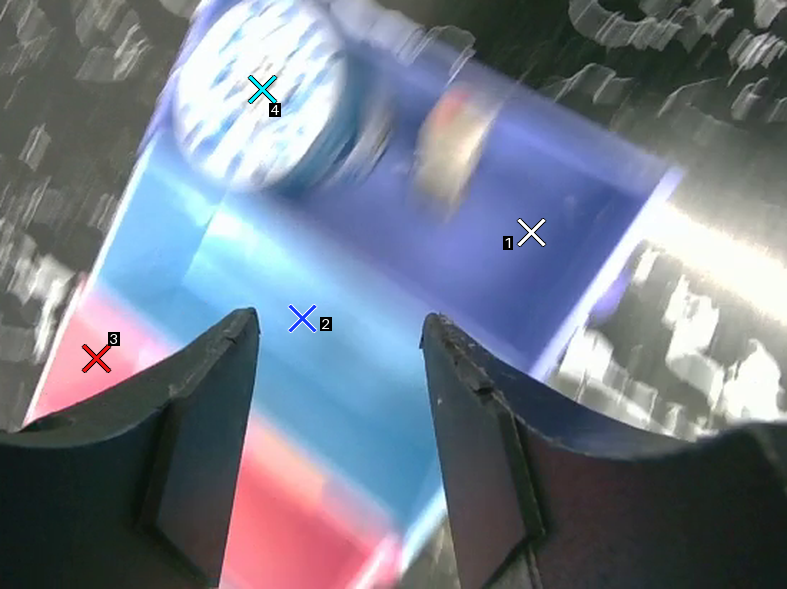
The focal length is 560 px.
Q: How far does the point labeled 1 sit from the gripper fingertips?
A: 0.118 meters
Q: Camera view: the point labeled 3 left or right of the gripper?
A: left
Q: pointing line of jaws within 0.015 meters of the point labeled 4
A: no
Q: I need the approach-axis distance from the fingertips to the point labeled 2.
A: 0.072 meters
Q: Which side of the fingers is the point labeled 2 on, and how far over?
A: 0.020 meters left
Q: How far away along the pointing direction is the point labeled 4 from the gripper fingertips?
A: 0.085 meters
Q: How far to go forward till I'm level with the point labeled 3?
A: 0.055 meters
